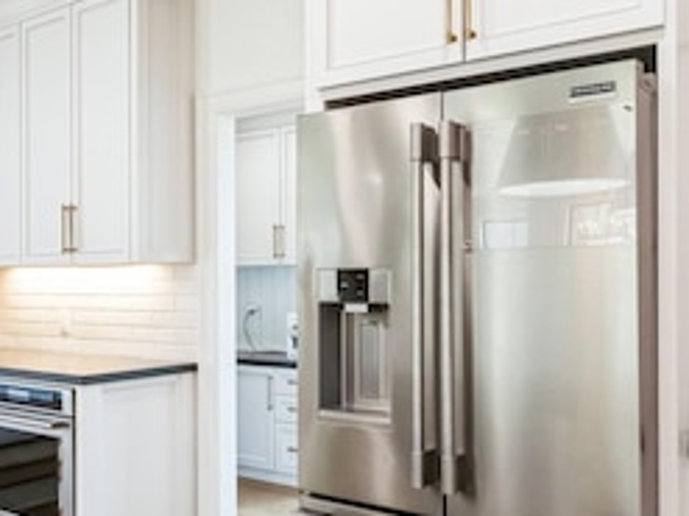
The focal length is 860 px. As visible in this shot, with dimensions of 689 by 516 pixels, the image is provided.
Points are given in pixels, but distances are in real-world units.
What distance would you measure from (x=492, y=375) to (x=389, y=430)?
1.07 ft

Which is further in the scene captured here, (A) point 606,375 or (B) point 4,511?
(B) point 4,511

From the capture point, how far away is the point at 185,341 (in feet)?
13.0

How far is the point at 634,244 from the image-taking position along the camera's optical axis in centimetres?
193

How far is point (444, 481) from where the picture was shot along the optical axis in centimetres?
214

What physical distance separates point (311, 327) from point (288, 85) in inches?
62.2

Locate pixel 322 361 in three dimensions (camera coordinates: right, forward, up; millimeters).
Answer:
(-70, 2386, -289)

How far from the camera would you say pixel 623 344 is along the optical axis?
1.94 meters

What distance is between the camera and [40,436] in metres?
3.51

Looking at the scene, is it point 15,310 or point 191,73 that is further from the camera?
point 15,310

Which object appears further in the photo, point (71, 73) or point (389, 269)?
point (71, 73)

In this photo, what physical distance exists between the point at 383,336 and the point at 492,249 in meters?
0.40

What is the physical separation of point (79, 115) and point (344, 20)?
6.07 ft

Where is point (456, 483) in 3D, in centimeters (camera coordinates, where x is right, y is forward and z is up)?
(27, 213, -56)

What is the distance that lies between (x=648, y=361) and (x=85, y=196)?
272 cm

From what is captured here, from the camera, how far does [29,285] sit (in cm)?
463

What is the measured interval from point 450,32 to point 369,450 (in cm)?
113

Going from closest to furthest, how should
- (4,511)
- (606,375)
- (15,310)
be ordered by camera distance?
(606,375), (4,511), (15,310)

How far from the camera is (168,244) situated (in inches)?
151

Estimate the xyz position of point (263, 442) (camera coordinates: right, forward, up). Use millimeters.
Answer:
(-547, 5567, -1210)

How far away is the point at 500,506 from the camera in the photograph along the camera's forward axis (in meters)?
2.08

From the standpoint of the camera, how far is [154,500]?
3.75 metres

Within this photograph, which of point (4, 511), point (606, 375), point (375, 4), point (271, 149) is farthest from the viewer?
point (271, 149)
